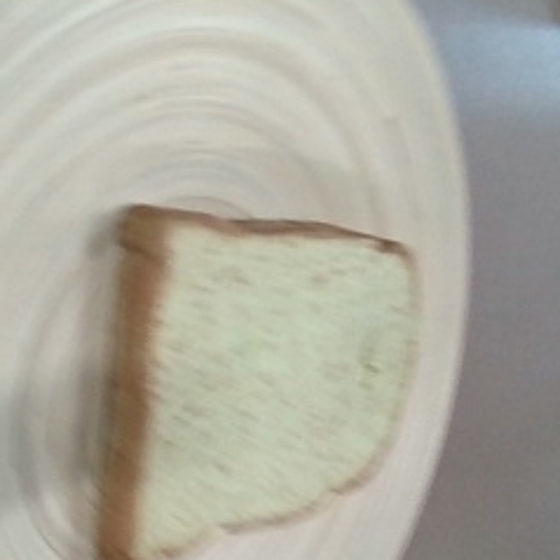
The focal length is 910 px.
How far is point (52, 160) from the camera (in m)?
0.242
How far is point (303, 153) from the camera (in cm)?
32.5
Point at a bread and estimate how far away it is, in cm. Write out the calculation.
Pixel: (268, 331)
Edges: (250, 526), (274, 220)
Size in the image = sqrt((274 - 250)^2 + (526 - 220)^2) = 307 px
Actual size ≈ 11.2 cm
Depth = focal length * actual size / size in the image = 910 * 11.2 / 307 = 33.2 cm
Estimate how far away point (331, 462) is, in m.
0.366
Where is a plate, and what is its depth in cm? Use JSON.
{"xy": [205, 50], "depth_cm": 27.2}
